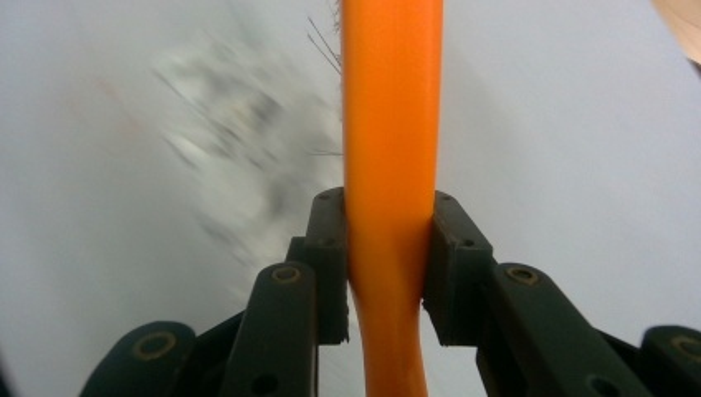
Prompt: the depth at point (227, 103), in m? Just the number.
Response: 0.226

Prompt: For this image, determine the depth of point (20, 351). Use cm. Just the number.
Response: 19.1

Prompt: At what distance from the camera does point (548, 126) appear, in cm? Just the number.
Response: 25.5

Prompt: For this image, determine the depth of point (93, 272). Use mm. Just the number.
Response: 201

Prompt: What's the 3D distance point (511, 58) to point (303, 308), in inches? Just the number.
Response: 10.4

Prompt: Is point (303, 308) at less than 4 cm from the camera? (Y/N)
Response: N

